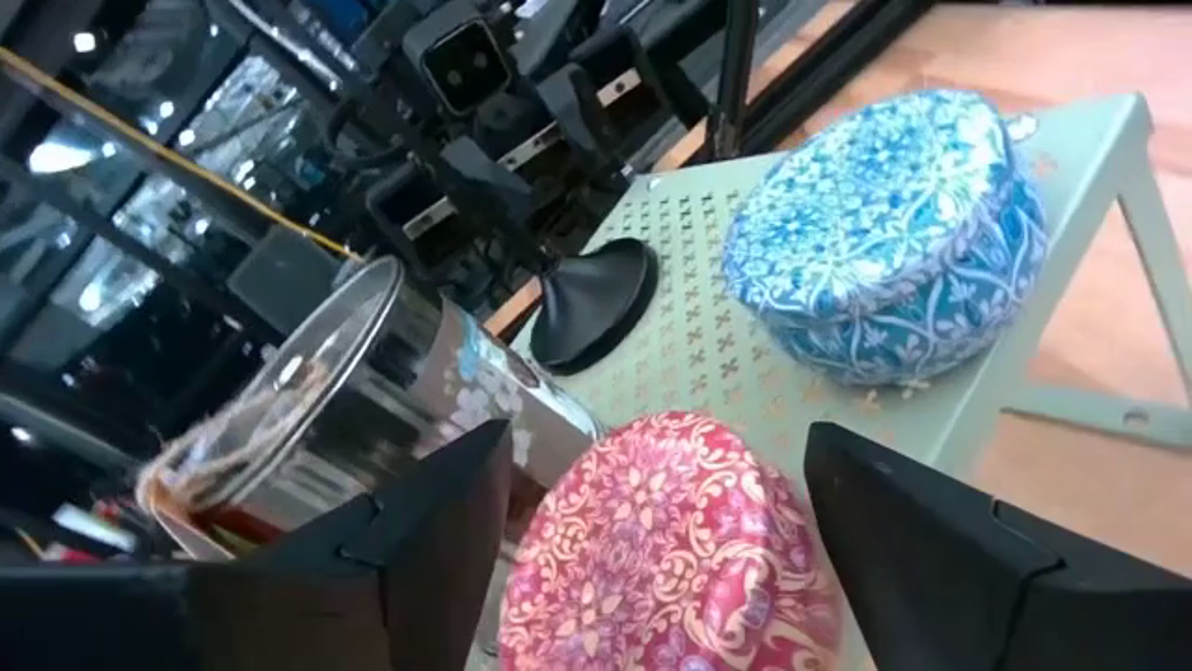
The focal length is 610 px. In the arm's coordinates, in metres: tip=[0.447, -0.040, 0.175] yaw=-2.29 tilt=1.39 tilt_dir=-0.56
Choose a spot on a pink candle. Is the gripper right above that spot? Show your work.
Pink candle: pixel (652, 532)
Going straight down, the gripper lands at: (670, 459)
Error right in the picture ≈ -0.006 m
Error up in the picture ≈ -0.012 m
Picture right, in the arm's axes = (cos(yaw), sin(yaw)) = (cos(-2.29), sin(-2.29)) = (-0.659, -0.752)
Picture up, in the arm's axes = (-sin(yaw), cos(yaw)) = (0.752, -0.659)
Move = error right × picture right + error up × picture up = -0.006 × (-0.659, -0.752) + (-0.012) × (0.752, -0.659) = (-0.005, 0.012) m
New position = tip + move = (0.447, -0.040) + (-0.005, 0.012) = (0.442, -0.028) m
Distance to move = √((-0.005)² + 0.012²) = 0.013 m
Lined up (within 0.02 m)? 0.013 < 0.02, so yes
